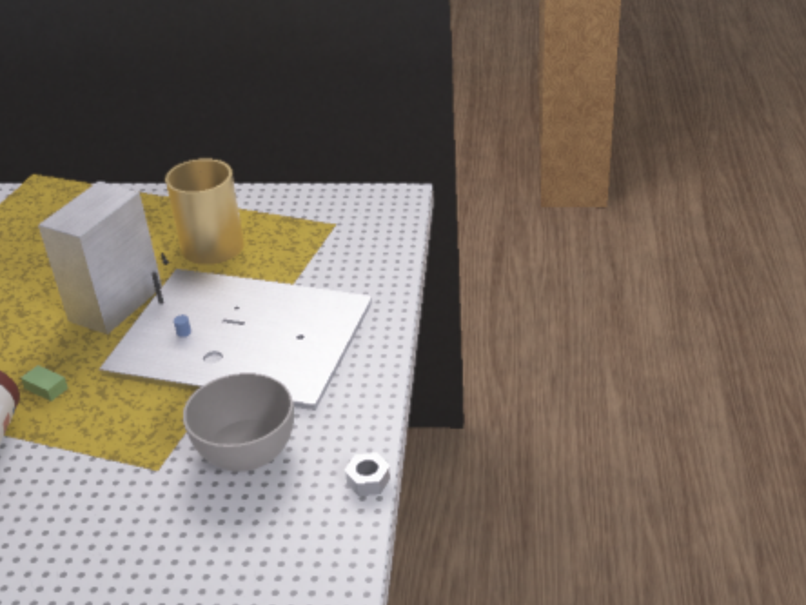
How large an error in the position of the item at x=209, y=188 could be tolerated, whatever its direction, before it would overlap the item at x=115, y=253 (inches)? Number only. 2.0
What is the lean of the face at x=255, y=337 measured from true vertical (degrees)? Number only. 90
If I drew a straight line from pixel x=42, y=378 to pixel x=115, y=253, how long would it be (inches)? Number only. 5.5
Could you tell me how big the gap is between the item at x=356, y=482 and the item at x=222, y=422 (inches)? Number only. 2.3
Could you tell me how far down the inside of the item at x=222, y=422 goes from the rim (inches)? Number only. 1.7
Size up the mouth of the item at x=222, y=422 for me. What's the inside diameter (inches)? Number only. 3.5
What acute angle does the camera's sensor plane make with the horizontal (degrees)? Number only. 53
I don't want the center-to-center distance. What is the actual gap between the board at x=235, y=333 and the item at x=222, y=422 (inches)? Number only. 0.9
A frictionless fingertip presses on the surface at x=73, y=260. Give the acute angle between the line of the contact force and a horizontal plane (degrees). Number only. 0
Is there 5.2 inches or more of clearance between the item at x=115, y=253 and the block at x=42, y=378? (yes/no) no
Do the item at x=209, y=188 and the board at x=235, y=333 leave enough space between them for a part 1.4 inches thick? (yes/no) no
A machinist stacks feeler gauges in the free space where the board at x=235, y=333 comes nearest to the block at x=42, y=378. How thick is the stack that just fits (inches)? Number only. 1.3
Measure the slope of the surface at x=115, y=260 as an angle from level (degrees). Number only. 90
